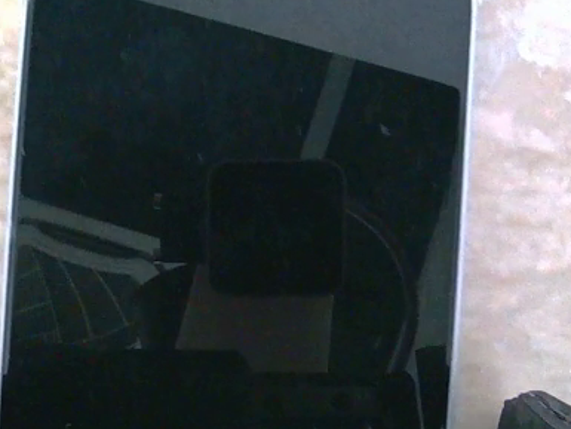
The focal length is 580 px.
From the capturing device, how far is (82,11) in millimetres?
94

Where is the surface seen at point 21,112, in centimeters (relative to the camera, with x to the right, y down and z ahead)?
(-4.4, -1.7, 9.3)

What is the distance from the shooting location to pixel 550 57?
104mm

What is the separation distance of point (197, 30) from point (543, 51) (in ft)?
0.195

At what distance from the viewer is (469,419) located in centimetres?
10.0

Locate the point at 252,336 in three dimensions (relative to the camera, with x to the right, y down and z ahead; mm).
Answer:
(-5, 20, 95)

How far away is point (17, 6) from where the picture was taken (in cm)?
9.6

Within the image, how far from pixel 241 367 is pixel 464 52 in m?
0.064

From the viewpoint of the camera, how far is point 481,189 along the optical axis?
102 millimetres

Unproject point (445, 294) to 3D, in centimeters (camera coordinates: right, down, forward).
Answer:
(2.6, 1.3, 9.9)

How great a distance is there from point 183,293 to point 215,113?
30mm

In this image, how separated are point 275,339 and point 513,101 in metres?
0.057

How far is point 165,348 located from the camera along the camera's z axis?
0.094m

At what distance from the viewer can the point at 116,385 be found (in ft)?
0.304

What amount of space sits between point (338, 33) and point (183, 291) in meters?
0.050

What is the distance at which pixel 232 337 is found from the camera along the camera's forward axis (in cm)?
9.5

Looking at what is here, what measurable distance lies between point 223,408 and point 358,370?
0.076 feet

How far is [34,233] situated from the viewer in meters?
0.092
